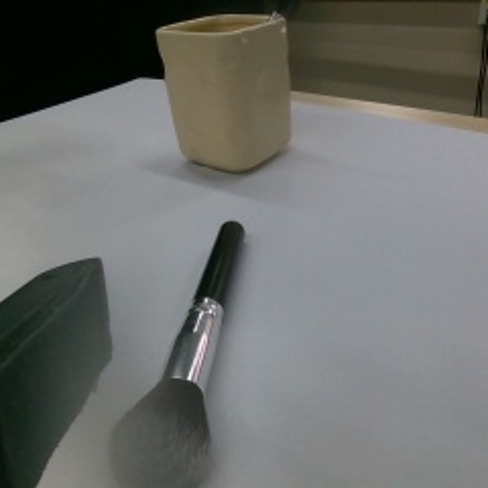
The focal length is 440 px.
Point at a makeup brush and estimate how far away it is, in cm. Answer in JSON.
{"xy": [161, 434], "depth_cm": 15.8}
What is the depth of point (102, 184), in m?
0.369
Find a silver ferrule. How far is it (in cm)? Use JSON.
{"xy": [192, 358], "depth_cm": 18.6}
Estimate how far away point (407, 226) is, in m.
0.283
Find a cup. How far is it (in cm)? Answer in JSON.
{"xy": [224, 51], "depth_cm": 30.5}
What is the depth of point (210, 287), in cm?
22.5
